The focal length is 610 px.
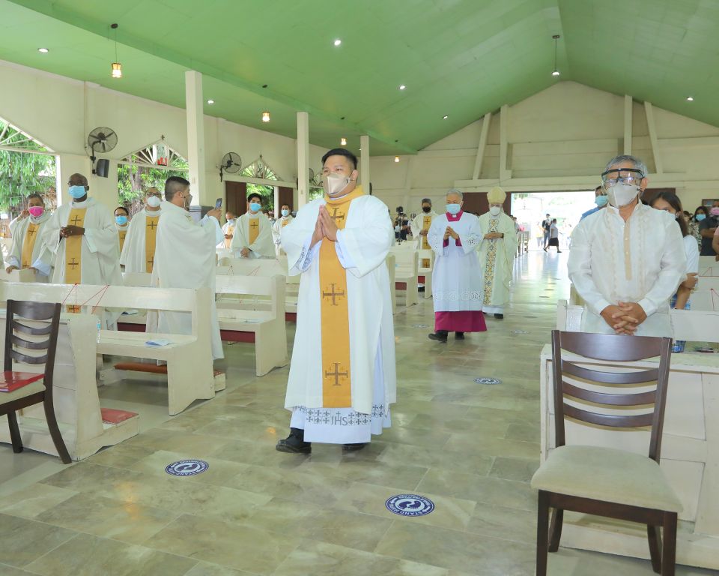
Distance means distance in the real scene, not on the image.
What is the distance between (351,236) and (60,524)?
1.95 metres

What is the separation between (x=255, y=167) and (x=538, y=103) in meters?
10.9

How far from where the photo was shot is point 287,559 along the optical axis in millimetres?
2414

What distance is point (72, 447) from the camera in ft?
11.3

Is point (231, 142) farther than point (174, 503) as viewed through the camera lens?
Yes

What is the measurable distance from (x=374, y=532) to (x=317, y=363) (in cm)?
105

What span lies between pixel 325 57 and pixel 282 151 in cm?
710

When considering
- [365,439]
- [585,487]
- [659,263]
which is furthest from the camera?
[365,439]

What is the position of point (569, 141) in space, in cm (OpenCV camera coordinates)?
(745, -519, 2175)

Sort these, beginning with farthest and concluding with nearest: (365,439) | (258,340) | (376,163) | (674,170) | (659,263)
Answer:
(376,163), (674,170), (258,340), (365,439), (659,263)

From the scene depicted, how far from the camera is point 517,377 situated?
5.32m

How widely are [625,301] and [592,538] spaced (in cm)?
107

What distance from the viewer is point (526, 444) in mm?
3676

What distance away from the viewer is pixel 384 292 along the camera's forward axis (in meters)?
3.55

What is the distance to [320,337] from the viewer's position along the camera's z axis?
3432mm

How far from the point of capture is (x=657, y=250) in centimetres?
281

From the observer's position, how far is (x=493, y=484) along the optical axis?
3.10 m

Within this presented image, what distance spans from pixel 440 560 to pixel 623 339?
3.63 feet

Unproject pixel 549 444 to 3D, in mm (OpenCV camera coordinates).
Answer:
(782, 643, 2525)

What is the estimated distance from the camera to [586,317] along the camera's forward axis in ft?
10.3

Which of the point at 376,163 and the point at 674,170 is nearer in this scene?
the point at 674,170

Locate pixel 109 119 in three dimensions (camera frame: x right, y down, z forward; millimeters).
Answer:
(-4952, -3334, 12164)

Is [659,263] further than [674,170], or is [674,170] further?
[674,170]
